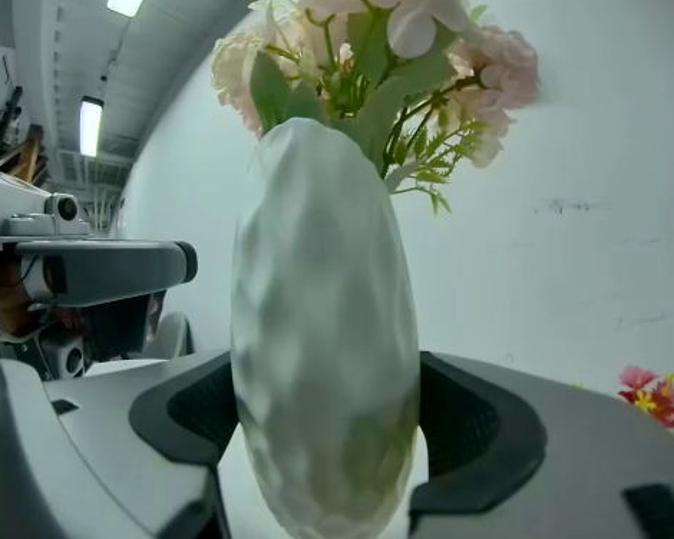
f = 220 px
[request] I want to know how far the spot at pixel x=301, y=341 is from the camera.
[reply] I'd say 68 millimetres.
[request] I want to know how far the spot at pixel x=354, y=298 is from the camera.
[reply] I'd say 70 millimetres.
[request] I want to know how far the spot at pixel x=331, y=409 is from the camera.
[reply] I'd say 67 millimetres.
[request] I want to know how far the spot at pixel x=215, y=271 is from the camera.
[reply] I'd say 650 millimetres.
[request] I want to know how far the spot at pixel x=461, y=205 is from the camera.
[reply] I'd say 281 millimetres.
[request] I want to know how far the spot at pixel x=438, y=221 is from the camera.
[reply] I'd say 300 millimetres.
